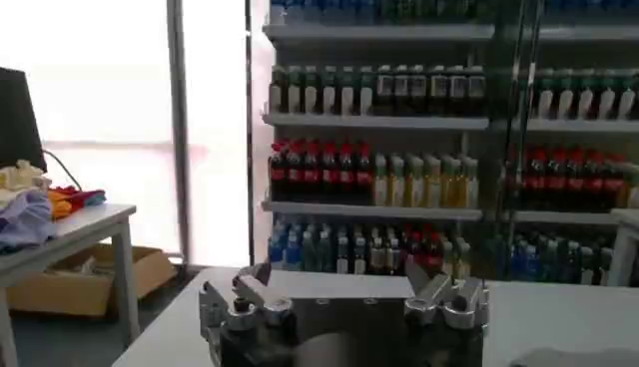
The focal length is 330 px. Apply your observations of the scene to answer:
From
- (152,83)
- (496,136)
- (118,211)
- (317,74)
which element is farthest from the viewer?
(152,83)

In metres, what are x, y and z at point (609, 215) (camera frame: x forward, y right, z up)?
(1.239, 1.096, -0.107)

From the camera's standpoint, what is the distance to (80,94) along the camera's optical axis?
205.2cm

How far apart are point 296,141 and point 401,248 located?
671 mm

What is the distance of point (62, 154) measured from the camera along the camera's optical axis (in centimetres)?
214.0

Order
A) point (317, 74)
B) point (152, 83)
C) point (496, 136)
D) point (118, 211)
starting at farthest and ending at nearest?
1. point (152, 83)
2. point (317, 74)
3. point (496, 136)
4. point (118, 211)

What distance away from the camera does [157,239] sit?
2.194 meters

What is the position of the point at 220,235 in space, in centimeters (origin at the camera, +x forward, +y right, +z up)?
(213.3, -65.1, -31.2)

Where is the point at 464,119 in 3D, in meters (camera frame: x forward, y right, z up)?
(1.275, 0.560, 0.266)

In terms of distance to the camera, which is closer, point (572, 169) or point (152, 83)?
point (572, 169)

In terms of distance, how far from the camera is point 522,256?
1334 millimetres

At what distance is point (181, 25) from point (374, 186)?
1.503 metres

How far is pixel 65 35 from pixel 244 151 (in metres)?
1.296

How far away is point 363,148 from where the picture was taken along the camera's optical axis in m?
1.398

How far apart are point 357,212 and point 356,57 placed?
0.755m

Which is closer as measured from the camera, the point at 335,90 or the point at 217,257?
the point at 335,90

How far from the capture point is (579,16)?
1.242m

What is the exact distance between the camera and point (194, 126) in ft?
6.616

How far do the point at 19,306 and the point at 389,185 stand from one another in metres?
2.018

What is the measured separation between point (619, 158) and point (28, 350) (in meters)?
2.675

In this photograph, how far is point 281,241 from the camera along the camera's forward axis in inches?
56.49

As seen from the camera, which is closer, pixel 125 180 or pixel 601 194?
pixel 601 194

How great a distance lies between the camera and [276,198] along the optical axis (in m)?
1.400
